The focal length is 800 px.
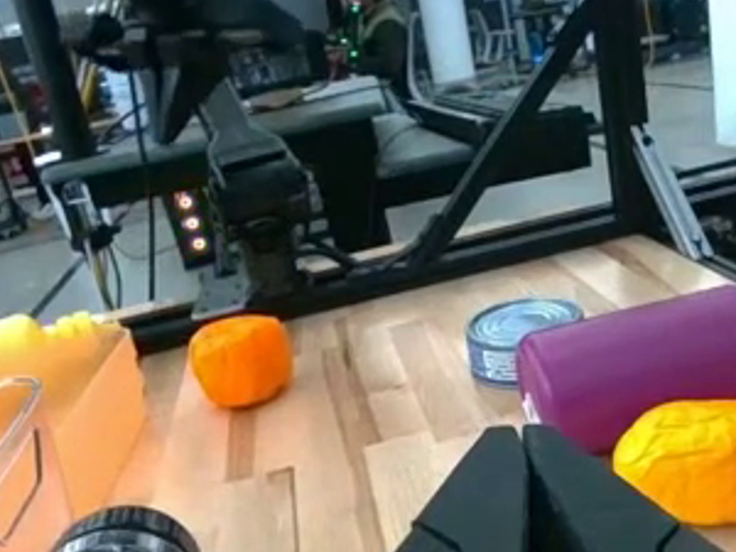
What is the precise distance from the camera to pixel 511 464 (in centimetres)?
8.8

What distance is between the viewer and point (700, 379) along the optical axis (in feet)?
1.29

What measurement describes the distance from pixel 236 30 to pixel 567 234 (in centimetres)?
37.2

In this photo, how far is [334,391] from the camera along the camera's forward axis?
1.920ft

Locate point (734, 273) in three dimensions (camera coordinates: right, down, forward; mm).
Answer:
(306, -2, 634)

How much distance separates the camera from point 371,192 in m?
1.11

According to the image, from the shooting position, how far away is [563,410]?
397mm

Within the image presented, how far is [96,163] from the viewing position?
1104 mm

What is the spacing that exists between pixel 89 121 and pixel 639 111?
75.8cm

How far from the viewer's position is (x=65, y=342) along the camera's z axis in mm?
538

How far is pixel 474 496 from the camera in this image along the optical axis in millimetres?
80

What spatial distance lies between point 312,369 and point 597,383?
289 mm

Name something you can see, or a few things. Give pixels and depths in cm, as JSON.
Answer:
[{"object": "fruit", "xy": [241, 359], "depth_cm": 57.8}]

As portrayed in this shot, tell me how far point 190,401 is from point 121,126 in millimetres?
658

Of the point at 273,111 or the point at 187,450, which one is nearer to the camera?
the point at 187,450

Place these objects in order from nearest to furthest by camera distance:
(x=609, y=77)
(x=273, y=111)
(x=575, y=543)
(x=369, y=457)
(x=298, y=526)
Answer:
(x=575, y=543)
(x=298, y=526)
(x=369, y=457)
(x=609, y=77)
(x=273, y=111)

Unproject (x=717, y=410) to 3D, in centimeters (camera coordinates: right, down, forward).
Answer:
(16.0, 6.2, 34.6)

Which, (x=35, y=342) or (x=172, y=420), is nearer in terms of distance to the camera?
(x=35, y=342)
